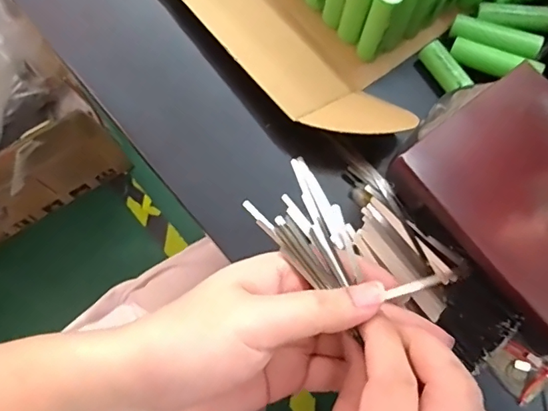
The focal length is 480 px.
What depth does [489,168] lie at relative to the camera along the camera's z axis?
0.818ft

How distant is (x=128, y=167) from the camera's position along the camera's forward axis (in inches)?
43.02

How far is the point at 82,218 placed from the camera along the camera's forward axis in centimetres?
110.0

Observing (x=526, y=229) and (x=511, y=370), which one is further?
(x=511, y=370)

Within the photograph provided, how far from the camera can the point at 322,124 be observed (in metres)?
0.32

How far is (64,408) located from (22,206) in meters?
0.87

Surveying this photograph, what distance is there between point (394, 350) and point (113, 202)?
0.98 m

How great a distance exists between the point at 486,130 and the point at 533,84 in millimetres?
39

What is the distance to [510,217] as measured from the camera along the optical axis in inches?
9.54

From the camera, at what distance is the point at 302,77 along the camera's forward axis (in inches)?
13.74

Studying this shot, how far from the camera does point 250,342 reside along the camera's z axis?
21.7cm

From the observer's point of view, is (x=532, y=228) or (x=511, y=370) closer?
(x=532, y=228)

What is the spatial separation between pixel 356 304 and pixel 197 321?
0.08 metres

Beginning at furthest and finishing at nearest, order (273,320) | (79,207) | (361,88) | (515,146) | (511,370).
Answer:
(79,207) → (361,88) → (511,370) → (515,146) → (273,320)

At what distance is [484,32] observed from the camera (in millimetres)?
351

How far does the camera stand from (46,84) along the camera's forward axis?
101.9cm

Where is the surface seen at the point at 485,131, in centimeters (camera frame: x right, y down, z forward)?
(11.2, -4.0, 25.4)

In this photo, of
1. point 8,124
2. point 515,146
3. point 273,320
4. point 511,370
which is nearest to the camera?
point 273,320

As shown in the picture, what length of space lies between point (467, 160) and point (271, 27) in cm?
19.0

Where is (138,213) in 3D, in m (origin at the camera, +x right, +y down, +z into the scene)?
(-0.309, 0.018, 1.110)

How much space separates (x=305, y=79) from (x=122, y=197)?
0.84 metres

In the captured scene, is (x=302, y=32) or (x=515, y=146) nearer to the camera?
(x=515, y=146)

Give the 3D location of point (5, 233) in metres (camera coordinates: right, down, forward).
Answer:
(-0.564, 0.057, 1.028)
